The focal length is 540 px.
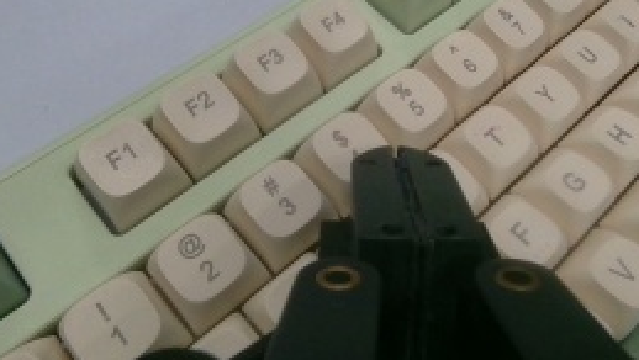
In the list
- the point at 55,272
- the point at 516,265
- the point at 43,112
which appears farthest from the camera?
the point at 43,112

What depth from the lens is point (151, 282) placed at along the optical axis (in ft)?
0.35

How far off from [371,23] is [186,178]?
6.3 centimetres

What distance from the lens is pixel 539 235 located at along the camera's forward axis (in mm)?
109

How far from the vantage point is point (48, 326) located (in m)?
0.10

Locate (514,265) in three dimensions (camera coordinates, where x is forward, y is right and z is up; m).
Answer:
(0.070, 0.026, -0.011)

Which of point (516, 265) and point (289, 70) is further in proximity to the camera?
point (289, 70)

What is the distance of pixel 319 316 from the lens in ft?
0.21

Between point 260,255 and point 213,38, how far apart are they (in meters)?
0.09

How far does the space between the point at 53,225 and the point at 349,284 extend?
0.235 feet

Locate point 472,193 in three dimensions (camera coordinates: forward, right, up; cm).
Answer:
(11.4, 3.3, -0.3)

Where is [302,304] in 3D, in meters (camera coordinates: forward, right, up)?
(0.065, -0.002, -0.015)

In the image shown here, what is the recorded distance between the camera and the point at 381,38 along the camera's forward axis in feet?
0.45

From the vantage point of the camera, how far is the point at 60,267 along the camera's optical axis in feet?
0.35

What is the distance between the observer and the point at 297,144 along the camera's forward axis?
0.397ft

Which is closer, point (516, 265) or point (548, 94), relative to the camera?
point (516, 265)

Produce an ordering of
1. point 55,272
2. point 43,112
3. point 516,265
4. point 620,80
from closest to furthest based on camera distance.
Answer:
point 516,265
point 55,272
point 620,80
point 43,112

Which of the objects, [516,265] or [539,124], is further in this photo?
[539,124]

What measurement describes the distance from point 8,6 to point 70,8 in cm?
2.1

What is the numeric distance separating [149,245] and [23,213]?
0.089 feet

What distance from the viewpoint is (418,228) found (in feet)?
0.25

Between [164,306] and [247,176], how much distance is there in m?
0.03

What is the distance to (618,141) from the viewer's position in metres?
0.12
